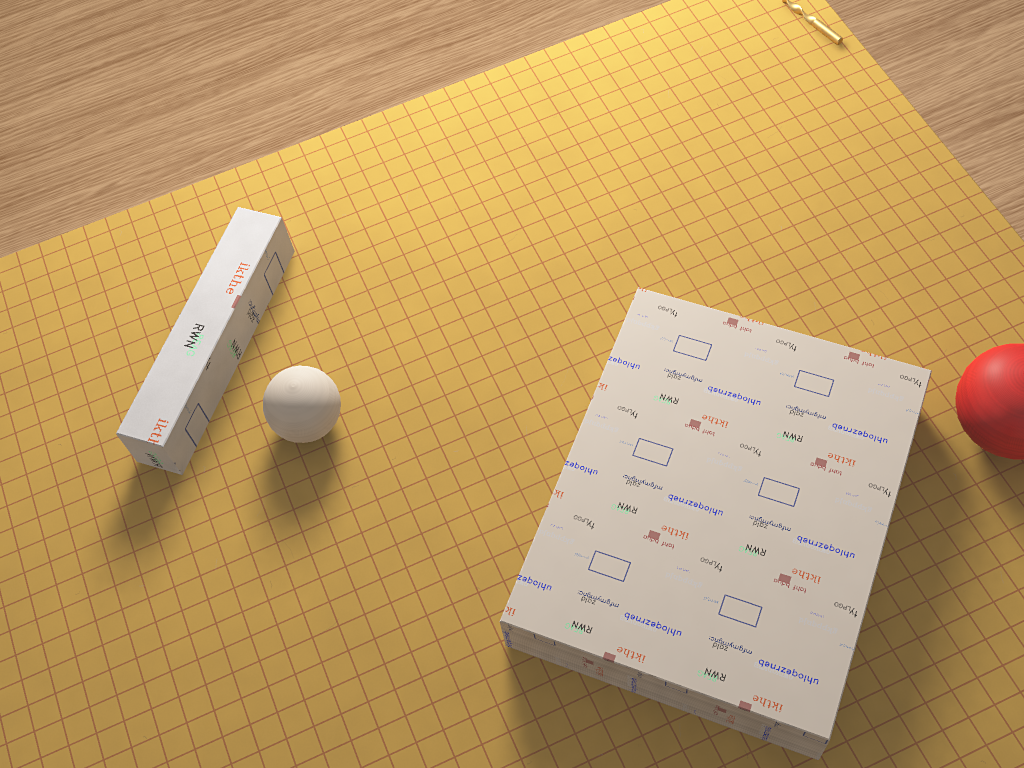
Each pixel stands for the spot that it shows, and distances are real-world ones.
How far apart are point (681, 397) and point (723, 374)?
33 mm

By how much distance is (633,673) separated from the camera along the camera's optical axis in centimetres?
76.2

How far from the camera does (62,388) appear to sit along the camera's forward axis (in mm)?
943

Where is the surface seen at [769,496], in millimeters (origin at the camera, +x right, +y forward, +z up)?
(163, 804, -71)

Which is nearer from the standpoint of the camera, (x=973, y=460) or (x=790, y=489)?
(x=790, y=489)

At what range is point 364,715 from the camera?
804 millimetres

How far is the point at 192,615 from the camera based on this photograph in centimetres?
84.6

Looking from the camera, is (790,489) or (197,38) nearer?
(790,489)

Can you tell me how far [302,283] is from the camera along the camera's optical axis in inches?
38.31

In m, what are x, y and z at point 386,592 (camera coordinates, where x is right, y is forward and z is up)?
(-0.084, 0.844, -0.139)

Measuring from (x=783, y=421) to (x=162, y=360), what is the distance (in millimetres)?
432

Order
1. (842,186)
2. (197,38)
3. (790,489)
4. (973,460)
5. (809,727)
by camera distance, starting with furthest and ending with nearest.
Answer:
(197,38) → (842,186) → (973,460) → (790,489) → (809,727)

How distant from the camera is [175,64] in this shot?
6.673 ft

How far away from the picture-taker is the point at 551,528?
0.804 meters

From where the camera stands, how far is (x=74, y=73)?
204.1 centimetres

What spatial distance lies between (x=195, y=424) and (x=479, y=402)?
0.663 ft

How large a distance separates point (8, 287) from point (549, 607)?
51.6cm
